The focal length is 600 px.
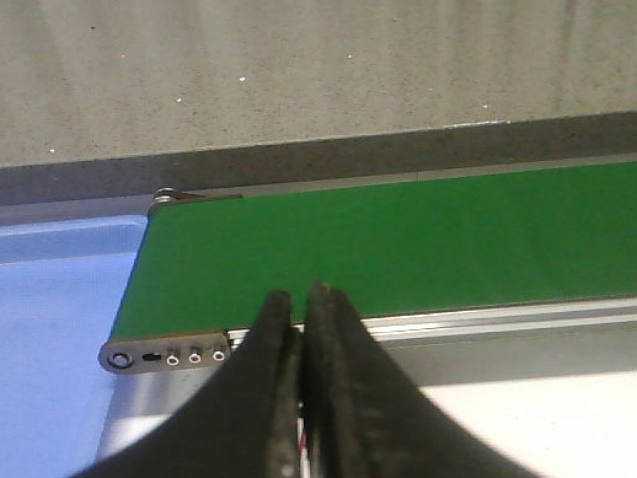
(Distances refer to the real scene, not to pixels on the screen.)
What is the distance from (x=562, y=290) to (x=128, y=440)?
0.295 meters

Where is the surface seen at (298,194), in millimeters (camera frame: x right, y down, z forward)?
(-17, -37, 495)

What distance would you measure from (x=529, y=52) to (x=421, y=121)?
7.56 inches

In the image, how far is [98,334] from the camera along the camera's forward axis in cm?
48.4

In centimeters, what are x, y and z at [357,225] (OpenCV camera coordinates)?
(2.9, -1.0, 45.6)

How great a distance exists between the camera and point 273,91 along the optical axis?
2.007 ft

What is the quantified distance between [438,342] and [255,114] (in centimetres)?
28.8

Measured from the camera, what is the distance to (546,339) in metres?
0.446

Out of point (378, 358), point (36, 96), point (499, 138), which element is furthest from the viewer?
point (36, 96)

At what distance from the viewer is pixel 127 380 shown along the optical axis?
1.421 ft

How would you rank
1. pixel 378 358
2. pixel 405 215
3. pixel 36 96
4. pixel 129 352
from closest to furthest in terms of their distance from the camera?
1. pixel 378 358
2. pixel 129 352
3. pixel 405 215
4. pixel 36 96

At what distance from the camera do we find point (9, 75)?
71.4cm

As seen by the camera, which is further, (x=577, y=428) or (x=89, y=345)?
(x=89, y=345)

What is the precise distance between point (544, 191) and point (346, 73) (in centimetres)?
26.1

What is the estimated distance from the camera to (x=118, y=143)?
54.5cm

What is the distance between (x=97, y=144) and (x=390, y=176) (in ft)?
0.883

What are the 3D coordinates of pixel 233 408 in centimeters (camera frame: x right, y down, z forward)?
(-1.1, 2.1, 7.8)

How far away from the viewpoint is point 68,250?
0.565 metres

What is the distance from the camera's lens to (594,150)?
1.758ft

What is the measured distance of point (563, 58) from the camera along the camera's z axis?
0.614 m

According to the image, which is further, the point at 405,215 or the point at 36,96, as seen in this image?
the point at 36,96

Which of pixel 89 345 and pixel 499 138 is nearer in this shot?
pixel 89 345
